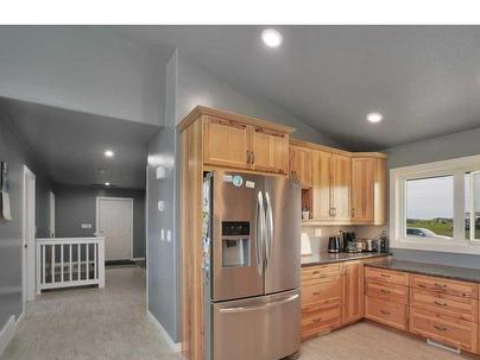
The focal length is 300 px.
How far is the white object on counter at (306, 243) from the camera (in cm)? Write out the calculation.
Edges: (306, 232), (305, 255)
Actual span ≈ 32.6 cm
Span in pixels = √((306 − 305)² + (255 − 232)²) = 23 px
Depth = focal length × actual span ÷ span in pixels = 300 × 32.6 ÷ 23 = 425.2 cm
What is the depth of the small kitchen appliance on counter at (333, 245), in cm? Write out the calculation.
Edges: (334, 235), (334, 253)
Actual span ≈ 24.8 cm
Span in pixels = 253 − 235 = 18 px
Depth = focal length × actual span ÷ span in pixels = 300 × 24.8 ÷ 18 = 413.3 cm
